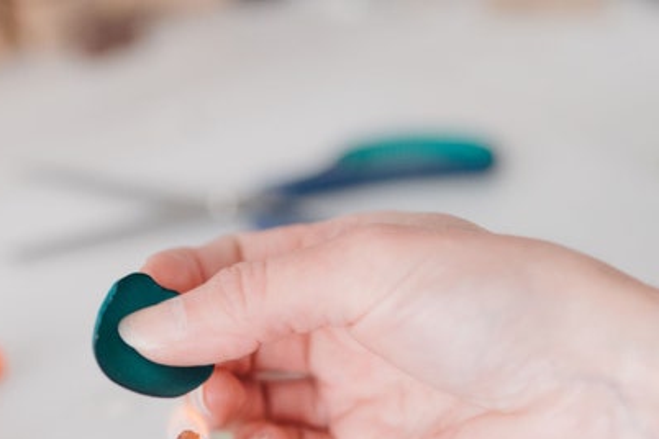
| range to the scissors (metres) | 0.70 |
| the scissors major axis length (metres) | 0.19 |
